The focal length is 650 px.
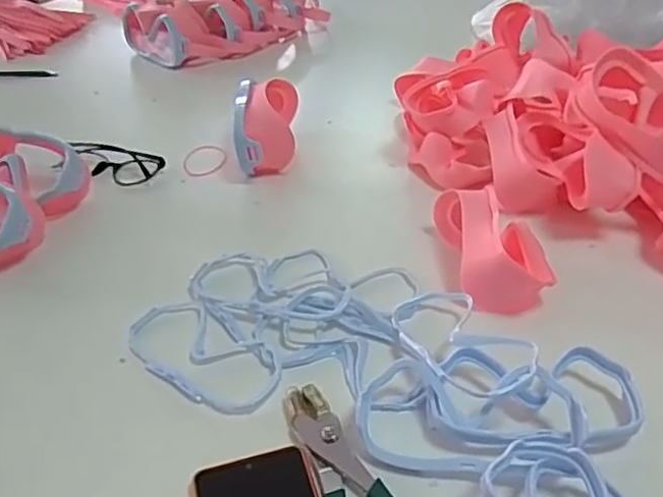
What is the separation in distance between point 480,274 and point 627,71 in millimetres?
279

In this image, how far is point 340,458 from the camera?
0.449 metres

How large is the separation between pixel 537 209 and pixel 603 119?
0.113m

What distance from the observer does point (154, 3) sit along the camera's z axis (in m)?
1.027

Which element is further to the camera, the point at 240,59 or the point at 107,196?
the point at 240,59

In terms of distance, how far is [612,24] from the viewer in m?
0.886

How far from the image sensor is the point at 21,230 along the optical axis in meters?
0.613

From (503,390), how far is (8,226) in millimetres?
462

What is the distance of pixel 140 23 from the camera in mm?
1028

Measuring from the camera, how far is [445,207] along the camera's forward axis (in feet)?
2.097

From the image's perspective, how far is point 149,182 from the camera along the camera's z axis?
75.3cm

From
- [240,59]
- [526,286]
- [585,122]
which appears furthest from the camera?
[240,59]

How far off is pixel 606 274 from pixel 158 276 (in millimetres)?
440

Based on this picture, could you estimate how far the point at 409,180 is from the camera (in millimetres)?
775

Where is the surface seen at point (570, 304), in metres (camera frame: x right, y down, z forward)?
(0.228, 0.053, 0.612)

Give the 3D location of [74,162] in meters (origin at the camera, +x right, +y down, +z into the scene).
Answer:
(-0.272, -0.091, 0.692)

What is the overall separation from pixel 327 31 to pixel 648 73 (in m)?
0.640

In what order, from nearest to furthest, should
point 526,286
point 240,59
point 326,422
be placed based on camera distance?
1. point 326,422
2. point 526,286
3. point 240,59

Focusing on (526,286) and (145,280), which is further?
(145,280)

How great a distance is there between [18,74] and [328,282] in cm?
72.5

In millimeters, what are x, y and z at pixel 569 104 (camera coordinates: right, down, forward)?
(245, -148, 662)

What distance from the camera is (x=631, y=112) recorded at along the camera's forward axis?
2.117 feet

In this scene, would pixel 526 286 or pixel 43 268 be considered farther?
pixel 43 268
